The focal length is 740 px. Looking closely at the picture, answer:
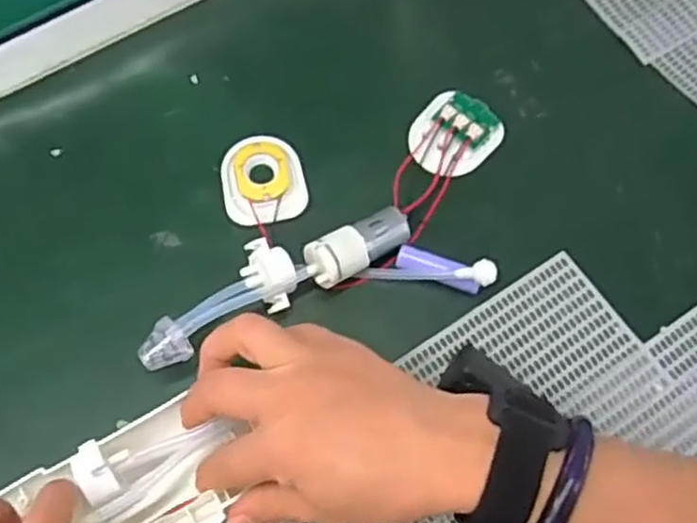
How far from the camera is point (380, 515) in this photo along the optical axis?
1.027ft

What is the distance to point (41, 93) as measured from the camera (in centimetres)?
46.6

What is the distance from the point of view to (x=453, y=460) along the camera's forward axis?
12.23 inches

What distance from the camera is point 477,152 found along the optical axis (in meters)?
0.464

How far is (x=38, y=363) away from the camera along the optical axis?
0.412 metres

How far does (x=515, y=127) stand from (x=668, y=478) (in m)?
0.242

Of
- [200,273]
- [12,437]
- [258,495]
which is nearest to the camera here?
[258,495]

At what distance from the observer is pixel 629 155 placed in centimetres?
47.0

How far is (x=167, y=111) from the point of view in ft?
1.540

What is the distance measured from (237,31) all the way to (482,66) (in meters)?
0.166

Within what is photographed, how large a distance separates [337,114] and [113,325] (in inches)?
7.55

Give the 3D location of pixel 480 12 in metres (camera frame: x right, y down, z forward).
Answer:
(0.092, -0.173, 0.517)

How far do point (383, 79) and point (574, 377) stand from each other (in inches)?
8.75

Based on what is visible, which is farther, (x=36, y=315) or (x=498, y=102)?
(x=498, y=102)

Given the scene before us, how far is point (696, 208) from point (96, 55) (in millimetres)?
391

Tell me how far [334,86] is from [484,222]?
133 mm

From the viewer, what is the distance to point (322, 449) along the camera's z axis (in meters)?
0.316

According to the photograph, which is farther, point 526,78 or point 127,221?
point 526,78

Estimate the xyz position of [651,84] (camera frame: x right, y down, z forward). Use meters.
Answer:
(0.199, -0.116, 0.491)

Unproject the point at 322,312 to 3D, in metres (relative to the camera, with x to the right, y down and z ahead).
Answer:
(-0.015, 0.030, 0.433)

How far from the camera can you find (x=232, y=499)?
1.173 ft

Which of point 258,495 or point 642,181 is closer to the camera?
point 258,495

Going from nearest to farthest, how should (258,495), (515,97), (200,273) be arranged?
1. (258,495)
2. (200,273)
3. (515,97)
